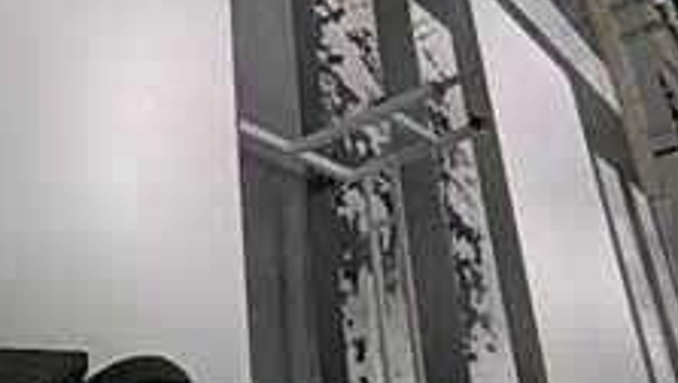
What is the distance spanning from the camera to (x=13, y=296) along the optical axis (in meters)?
0.40

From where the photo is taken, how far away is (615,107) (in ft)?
20.20

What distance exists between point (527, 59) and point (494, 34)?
0.554ft

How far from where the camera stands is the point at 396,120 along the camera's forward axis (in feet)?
5.55

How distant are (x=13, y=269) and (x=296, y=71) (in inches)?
67.91

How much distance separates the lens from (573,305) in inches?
48.05

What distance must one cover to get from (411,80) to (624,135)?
4.05m

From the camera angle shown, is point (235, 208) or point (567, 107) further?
point (567, 107)

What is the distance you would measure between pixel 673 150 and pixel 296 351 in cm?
545.6

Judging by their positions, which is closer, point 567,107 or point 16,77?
point 16,77

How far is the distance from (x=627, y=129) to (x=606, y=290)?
5177 mm

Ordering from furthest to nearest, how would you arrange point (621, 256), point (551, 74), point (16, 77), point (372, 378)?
point (621, 256) > point (372, 378) > point (551, 74) > point (16, 77)

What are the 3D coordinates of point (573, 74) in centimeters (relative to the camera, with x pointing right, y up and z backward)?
(183.0, 92.1, -514.1)

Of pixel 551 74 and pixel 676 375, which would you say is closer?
pixel 551 74

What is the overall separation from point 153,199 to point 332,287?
1.42m

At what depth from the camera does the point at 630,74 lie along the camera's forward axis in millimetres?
6303

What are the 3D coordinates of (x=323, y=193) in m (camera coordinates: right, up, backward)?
(-0.046, -0.002, -2.005)

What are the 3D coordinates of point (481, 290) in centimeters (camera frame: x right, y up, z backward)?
(57.1, -39.3, -268.0)

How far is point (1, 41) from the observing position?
0.45 meters

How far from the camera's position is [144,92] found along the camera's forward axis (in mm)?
538

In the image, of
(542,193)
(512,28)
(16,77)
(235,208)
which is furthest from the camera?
(512,28)

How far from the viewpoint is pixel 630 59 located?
22.169 ft

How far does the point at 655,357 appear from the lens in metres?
4.46
